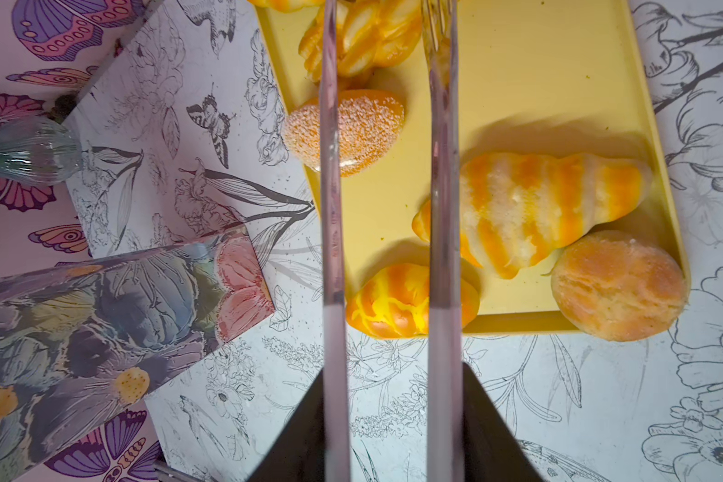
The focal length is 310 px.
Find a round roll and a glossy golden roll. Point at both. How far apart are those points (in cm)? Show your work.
Round roll: pixel (619, 287), depth ≈ 17.7 cm
Glossy golden roll: pixel (533, 202), depth ≈ 18.6 cm
Difference in the image plane ≈ 6.5 cm
Depth difference = 18.6 − 17.7 = 0.9 cm
Total distance = √(difference in the image plane² + depth difference²) = √(6.5² + 0.9²) = 6.6 cm
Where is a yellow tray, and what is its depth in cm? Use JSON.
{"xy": [552, 78], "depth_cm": 20.4}
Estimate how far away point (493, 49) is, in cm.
21.7
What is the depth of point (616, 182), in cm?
17.8
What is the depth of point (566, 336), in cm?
23.5
